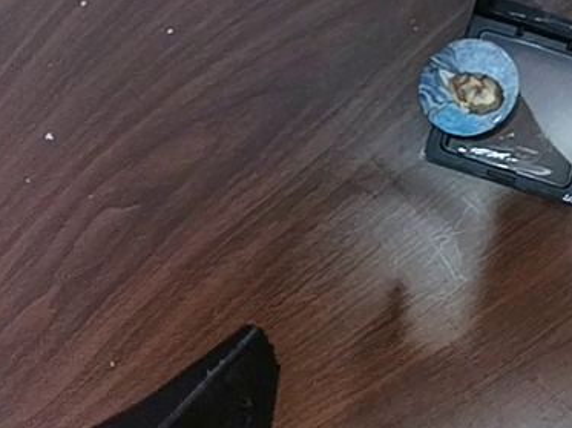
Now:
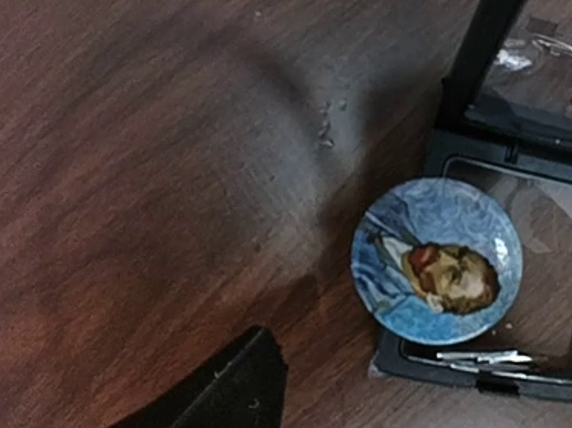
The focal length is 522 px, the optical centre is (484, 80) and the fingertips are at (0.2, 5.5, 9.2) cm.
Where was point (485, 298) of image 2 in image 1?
[494, 105]
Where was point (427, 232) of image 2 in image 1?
[464, 66]
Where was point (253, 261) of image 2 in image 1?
[359, 94]
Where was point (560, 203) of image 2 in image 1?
[548, 62]
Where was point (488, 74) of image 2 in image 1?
out of view
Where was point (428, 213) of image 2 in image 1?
[466, 56]
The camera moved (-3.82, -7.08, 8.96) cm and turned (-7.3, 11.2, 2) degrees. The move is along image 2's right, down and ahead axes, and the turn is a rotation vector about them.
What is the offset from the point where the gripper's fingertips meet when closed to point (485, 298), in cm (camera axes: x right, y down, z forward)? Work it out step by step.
Match in image 1: (494, 105)
Lens distortion: noticeable, but triangulation still works here
Corrected for the turn = (494, 105) rotated by (7.3, -11.2, -2) degrees = (390, 39)
Parallax in y = 39 - 298 = -259 px
Pixels from centre = 39 - 80 = -41 px
Depth = (focal length * move down - pixels from centre * move ahead) / parallax = (522 * (-7.08) - (-41) * 8.96) / (-259) = (-3695.76 - (-367.36)) / (-259) = -3328.4 / (-259) = 12.9 cm
Right of the camera ≈ 0.0 cm
Down from the camera ≈ 5.7 cm
Offset = (right, down, depth) - fingertips = (0.0, 5.7, 12.9) - (0.2, 5.5, 9.2) = (-0.2, 0.2, 3.7) cm
Is that point where the fingertips would close? no
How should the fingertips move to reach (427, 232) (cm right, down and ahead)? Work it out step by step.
Match in image 1: (464, 66)
Lens distortion: small
Corrected for the turn = (464, 66) rotated by (7.3, -11.2, -2) degrees = (357, 0)
Parallax in y = 0 - 232 = -232 px
Pixels from centre = 0 - 80 = -80 px
Depth = (focal length * move down - pixels from centre * move ahead) / parallax = (522 * (-7.08) - (-80) * 8.96) / (-232) = (-3695.76 - (-716.8)) / (-232) = -2978.96 / (-232) = 12.8 cm
Right of the camera ≈ -1.5 cm
Down from the camera ≈ 3.9 cm
Offset = (right, down, depth) - fingertips = (-1.5, 3.9, 12.8) - (0.2, 5.5, 9.2) = (-1.7, -1.6, 3.6) cm
Is that point where the fingertips would close? no
